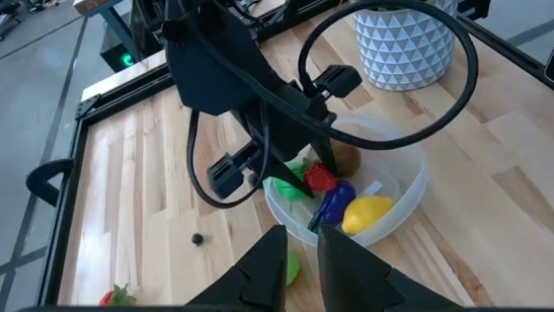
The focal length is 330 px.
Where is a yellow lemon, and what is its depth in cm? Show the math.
Location: (369, 208)
Endpoints: (355, 198), (373, 223)
Apparent size = √((373 − 355)² + (223 − 198)²) = 31 px
Real size ≈ 3.2 cm
Depth = focal length × real size ÷ apparent size = 330 × 3.2 ÷ 31 = 34.1 cm
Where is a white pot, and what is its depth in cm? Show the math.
Location: (404, 39)
Endpoints: (359, 51), (452, 48)
Apparent size = √((452 − 359)² + (51 − 48)²) = 93 px
Real size ≈ 12.3 cm
Depth = focal length × real size ÷ apparent size = 330 × 12.3 ÷ 93 = 43.6 cm
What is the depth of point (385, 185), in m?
0.399
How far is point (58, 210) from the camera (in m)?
0.564
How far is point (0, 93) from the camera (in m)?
3.518
